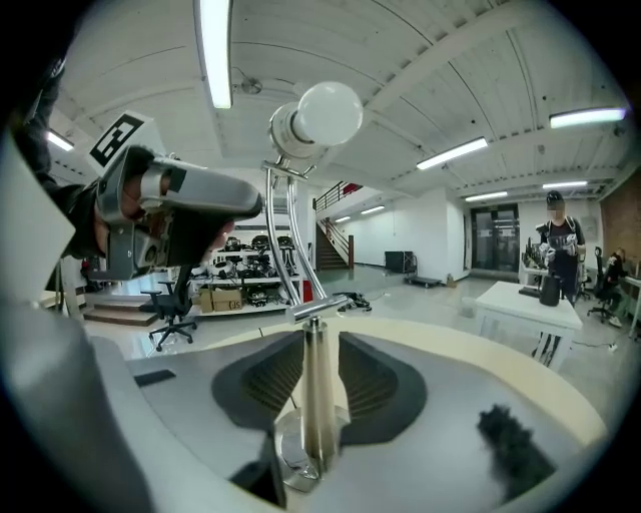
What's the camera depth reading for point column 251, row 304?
2.18 m
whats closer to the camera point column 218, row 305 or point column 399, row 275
point column 218, row 305
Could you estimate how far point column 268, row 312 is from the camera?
2.38 m
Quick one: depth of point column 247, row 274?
2.12 m
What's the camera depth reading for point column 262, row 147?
2.26 m
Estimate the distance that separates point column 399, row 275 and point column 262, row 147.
4.56 m
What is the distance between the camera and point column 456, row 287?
3.35 m
